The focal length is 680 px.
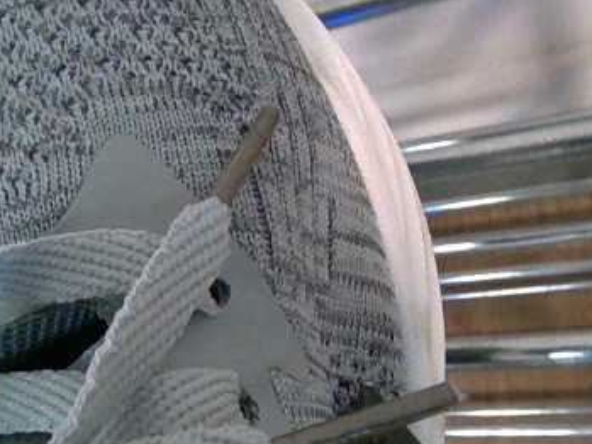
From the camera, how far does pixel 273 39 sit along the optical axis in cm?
10.8

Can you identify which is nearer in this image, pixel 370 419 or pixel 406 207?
pixel 370 419

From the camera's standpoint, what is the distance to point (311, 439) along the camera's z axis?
0.076 metres

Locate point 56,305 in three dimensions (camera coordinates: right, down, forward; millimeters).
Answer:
(-28, 10, 77)

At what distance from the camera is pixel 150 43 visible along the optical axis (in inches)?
3.93

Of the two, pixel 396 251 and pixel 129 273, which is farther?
pixel 396 251

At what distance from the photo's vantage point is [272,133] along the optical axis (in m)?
0.096

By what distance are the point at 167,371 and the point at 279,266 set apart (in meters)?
0.023

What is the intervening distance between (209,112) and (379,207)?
0.115 feet

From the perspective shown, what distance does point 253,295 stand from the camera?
8.4 cm

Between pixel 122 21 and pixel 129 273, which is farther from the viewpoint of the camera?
pixel 122 21

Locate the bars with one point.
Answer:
(591, 126)

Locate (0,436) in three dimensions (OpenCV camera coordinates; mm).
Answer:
(-33, 24, 75)

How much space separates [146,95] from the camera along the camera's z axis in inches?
3.78

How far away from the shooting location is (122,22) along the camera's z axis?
0.101m

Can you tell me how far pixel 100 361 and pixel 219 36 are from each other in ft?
0.189

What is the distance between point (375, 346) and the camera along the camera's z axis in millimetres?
98
